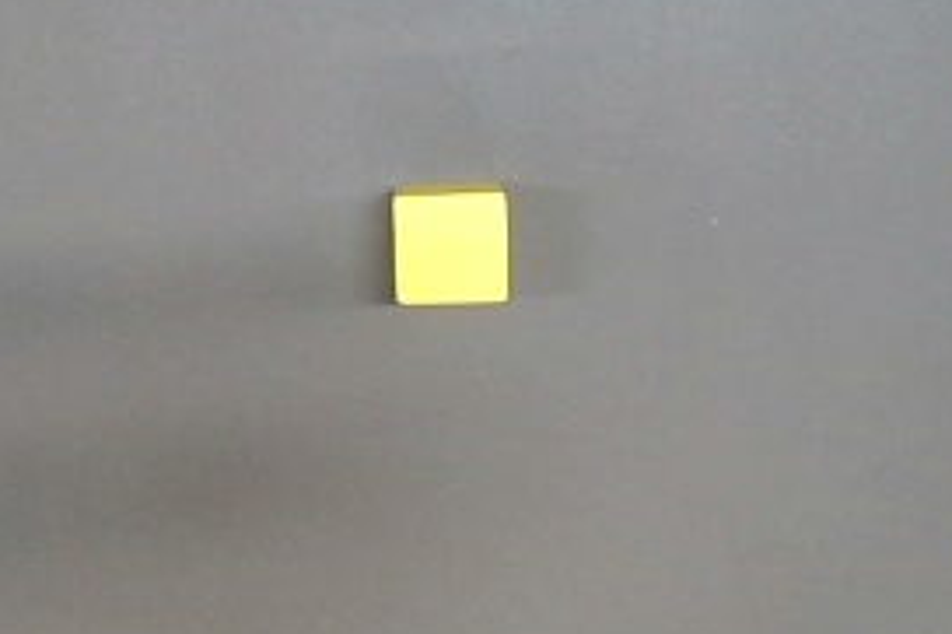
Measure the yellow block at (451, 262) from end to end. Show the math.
True span ~ 5.2 cm
Endpoints: (448, 188), (453, 304)
Apparent span = sqrt((453 - 448)**2 + (304 - 188)**2) = 116 px
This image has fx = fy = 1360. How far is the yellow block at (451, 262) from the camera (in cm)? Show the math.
Depth = focal length * true span / apparent span = 1360 * 5.2 / 116 = 61.0 cm
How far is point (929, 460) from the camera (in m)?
0.672
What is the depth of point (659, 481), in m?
0.677
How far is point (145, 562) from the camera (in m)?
0.691
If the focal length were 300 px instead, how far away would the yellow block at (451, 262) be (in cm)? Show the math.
Depth = focal length * true span / apparent span = 300 * 5.2 / 116 = 13.4 cm
